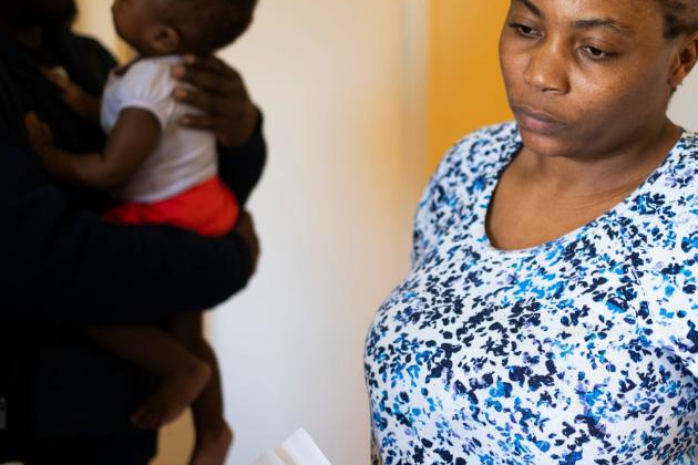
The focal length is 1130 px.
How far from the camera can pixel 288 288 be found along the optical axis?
122 inches

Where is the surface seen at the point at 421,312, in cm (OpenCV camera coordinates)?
(8, 8, 118)

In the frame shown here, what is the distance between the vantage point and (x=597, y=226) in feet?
3.59

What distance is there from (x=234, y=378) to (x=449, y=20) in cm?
113

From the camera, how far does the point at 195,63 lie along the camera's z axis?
1.76 m

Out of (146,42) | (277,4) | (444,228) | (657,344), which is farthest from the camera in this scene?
(277,4)

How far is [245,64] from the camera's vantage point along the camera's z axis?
9.89 ft

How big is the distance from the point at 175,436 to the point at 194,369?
4.75ft

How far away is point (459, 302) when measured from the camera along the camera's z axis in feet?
3.77

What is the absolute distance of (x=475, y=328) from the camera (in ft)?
3.63

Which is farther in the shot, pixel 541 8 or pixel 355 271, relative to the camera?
pixel 355 271

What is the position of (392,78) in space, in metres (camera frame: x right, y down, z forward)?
(0.12, -0.42, 3.09)

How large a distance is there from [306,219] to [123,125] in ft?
4.88

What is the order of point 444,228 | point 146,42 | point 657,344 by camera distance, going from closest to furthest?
point 657,344, point 444,228, point 146,42

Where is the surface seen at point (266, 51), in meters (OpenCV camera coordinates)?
(-0.22, -0.48, 3.02)

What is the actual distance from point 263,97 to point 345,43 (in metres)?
0.27

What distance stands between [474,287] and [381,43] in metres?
2.00

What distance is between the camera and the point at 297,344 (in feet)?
10.3

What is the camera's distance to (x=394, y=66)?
121 inches

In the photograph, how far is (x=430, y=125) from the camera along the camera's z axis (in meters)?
3.08

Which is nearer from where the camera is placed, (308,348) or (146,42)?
(146,42)

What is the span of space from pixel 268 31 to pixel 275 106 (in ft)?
0.65

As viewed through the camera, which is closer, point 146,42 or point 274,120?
point 146,42
